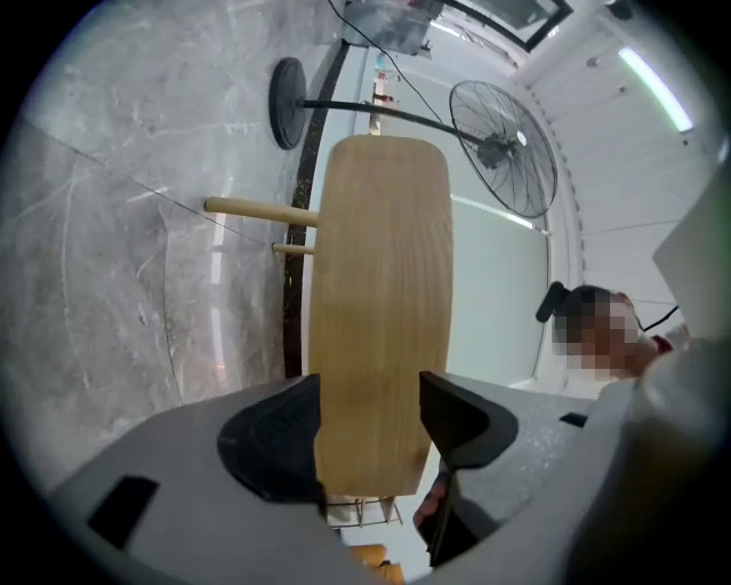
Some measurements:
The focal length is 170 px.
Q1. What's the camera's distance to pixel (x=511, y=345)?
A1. 53.0 inches.

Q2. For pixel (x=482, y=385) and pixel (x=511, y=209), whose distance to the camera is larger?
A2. Pixel (x=511, y=209).

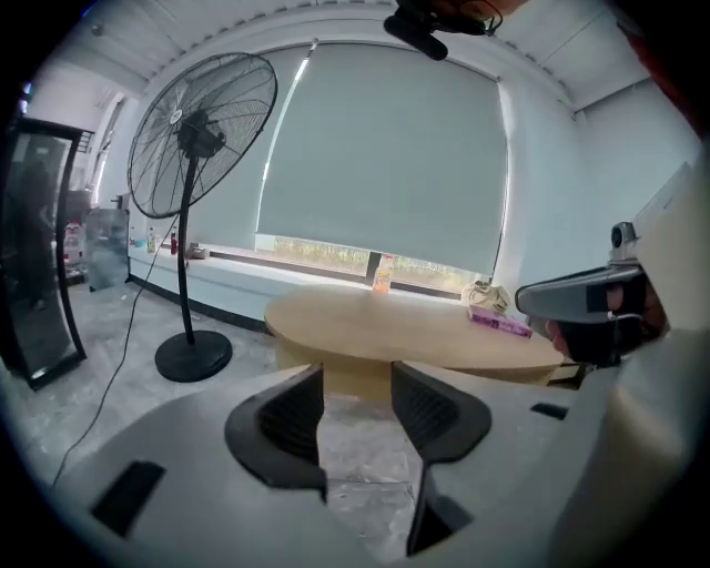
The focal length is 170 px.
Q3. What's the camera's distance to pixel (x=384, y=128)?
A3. 34.0 inches.

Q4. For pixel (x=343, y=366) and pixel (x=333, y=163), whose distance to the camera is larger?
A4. Pixel (x=333, y=163).

